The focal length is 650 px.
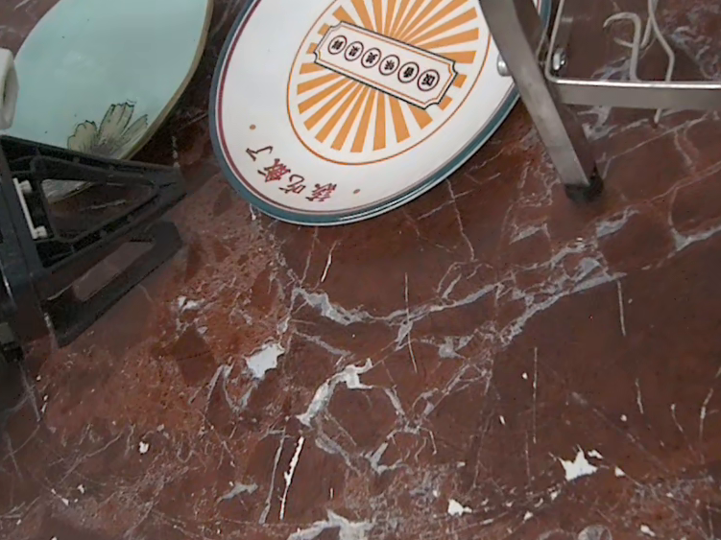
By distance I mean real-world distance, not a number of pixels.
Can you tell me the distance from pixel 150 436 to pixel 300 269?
0.362 ft

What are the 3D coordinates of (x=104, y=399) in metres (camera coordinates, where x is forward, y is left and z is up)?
(0.372, 0.138, -0.065)

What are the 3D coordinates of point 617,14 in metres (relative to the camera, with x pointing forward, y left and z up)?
(0.297, -0.124, 0.115)

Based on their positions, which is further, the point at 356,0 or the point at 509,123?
the point at 356,0

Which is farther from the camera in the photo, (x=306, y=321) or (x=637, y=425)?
(x=306, y=321)

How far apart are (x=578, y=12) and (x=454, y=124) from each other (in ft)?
0.27

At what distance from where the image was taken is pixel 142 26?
47.0 cm

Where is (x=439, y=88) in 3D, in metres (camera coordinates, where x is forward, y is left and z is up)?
(0.328, -0.041, 0.088)

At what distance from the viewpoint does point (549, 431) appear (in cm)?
25.0

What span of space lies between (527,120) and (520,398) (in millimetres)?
124

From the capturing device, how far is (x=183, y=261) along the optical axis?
15.04 inches

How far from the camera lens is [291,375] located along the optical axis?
31.8cm

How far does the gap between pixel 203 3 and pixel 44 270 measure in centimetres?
22.5

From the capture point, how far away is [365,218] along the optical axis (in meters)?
0.30

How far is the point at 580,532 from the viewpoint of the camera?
0.765ft

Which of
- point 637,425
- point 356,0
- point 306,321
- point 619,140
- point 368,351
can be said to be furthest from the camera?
point 356,0

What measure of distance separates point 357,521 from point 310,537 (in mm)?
23

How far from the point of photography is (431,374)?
282mm

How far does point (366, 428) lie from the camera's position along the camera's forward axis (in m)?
0.29

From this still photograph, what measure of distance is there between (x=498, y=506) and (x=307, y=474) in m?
0.09

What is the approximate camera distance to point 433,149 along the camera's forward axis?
0.31 m

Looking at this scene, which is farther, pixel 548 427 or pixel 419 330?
pixel 419 330

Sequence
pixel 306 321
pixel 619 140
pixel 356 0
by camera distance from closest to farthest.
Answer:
pixel 619 140
pixel 306 321
pixel 356 0
